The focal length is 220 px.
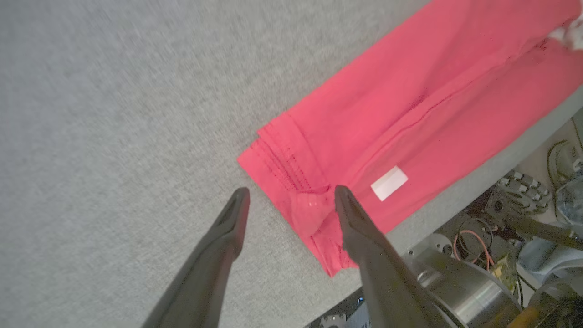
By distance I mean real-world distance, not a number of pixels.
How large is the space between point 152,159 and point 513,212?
662mm

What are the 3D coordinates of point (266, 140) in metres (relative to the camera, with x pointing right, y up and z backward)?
(-0.015, 0.020, -0.137)

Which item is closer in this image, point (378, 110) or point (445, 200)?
point (378, 110)

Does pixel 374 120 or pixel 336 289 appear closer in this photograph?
pixel 374 120

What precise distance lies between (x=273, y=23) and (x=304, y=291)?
198 mm

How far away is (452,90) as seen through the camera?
0.154 meters

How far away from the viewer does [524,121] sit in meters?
0.185

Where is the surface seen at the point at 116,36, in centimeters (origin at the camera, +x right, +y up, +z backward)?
(-10.6, 8.3, -12.9)

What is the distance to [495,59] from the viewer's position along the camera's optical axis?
159mm

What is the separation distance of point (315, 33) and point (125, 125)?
13.6cm

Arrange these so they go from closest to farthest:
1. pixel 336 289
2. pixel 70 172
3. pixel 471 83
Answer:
pixel 70 172, pixel 471 83, pixel 336 289

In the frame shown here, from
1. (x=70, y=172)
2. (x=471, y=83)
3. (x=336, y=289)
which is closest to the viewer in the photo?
(x=70, y=172)

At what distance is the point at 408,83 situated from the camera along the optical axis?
0.153 metres

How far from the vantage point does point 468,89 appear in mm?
157

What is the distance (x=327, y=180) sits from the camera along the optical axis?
15.5 centimetres

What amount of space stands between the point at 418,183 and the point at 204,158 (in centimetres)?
16.1

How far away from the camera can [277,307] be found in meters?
0.176

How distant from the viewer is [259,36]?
0.468 feet

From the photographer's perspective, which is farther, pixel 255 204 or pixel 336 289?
pixel 336 289

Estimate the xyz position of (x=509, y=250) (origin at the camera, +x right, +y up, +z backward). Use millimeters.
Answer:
(513, -181, -498)

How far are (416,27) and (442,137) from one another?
0.275ft

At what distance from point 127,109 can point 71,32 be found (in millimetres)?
56

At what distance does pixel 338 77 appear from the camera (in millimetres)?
145
